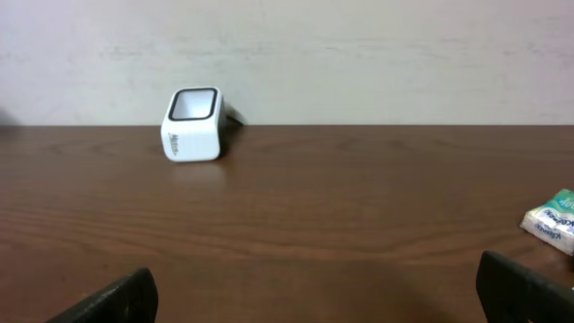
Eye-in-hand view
How far ahead of your fingertips is the green packet seen at (556, 222), counting only the way the gripper faces? Report lengths in centimeters. Round it.
Around 20 cm to go.
How far should you strafe to line up with the green packet seen at (556, 222)? Report lengths in centimeters. Round it.
Around 25 cm to the right.
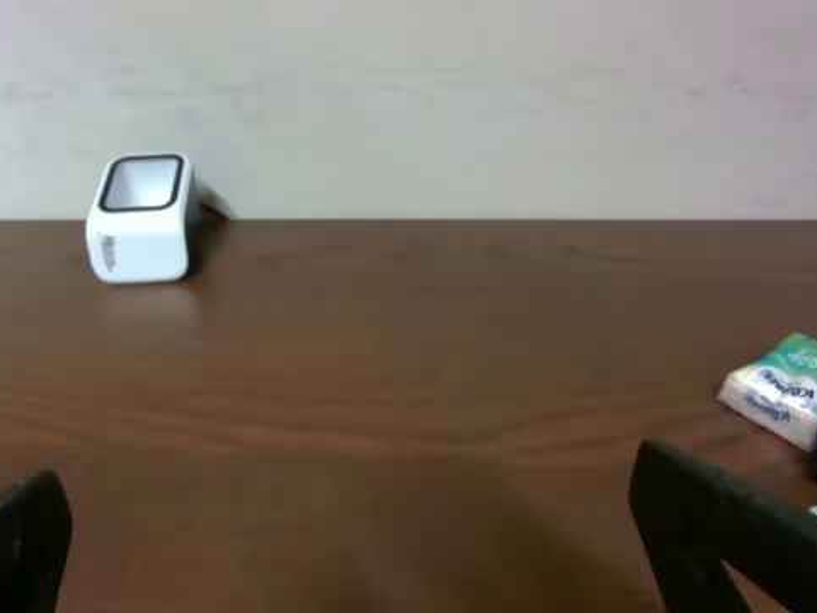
How far ahead of your fingertips is the green packet seen at (783, 390), counting only the way the gripper faces? Report lengths in centimeters. Round it.
Around 20 cm to go.
How far should you strafe to line up with the green packet seen at (783, 390)? Report lengths in centimeters. Round it.
Around 26 cm to the right.
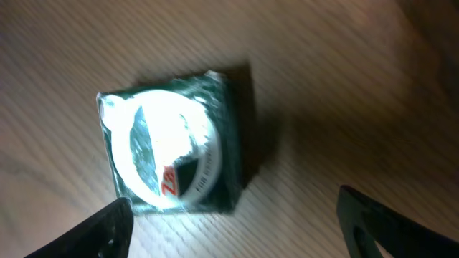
How far ahead of your fingertips is the green packet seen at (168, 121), counting only the way the gripper faces? Report lengths in centimeters. Round it.
Around 2 cm to go.
